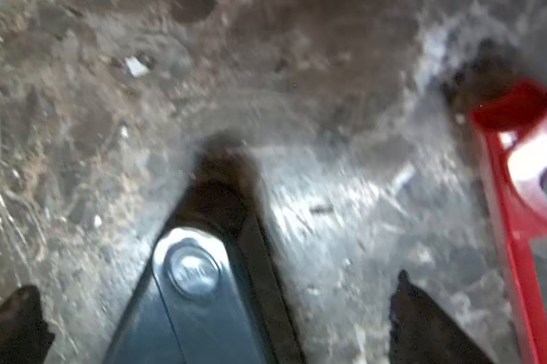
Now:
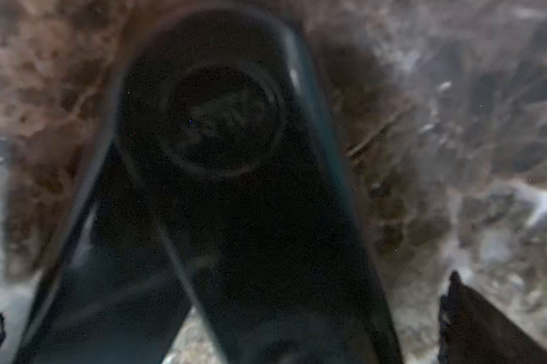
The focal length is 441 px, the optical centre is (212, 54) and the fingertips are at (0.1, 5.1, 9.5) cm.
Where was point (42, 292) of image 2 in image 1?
[114, 340]
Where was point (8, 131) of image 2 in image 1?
[109, 245]
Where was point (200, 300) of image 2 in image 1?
[186, 362]
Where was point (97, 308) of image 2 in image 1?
[139, 355]
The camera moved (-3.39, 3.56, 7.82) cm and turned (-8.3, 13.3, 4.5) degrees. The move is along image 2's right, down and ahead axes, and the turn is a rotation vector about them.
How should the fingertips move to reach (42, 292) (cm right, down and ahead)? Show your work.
Same point in image 1: (114, 340)
Lens distortion: small
Without the rotation = (114, 340) rotated by (8.3, -13.3, -4.5) degrees = (33, 284)
Disparity in x = 33 - 42 = -9 px, too small to triangulate
Depth: about 7.7 cm
Right of the camera: about -3.0 cm
Down from the camera: about 3.9 cm
From the fingertips = (right, down, depth) - fingertips = (-3.0, 3.9, 7.7) - (0.1, 5.1, 9.5) = (-3.1, -1.2, -1.8) cm
Would the fingertips close on that exact spot? no
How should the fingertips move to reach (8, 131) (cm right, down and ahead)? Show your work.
Same point in image 1: (109, 245)
Lens distortion: small, but non-square pixels can throw off triangulation
Depth: about 9.1 cm
Right of the camera = (x - centre x) * depth / focal length = (8 - 212) * 9.1 / 441 = -4.2 cm
Down from the camera = (y - centre y) * depth / focal length = (131 - 54) * 9.1 / 441 = 1.6 cm
From the fingertips = (right, down, depth) - fingertips = (-4.2, 1.6, 9.1) - (0.1, 5.1, 9.5) = (-4.3, -3.5, -0.4) cm
Would the fingertips close on that exact spot? no
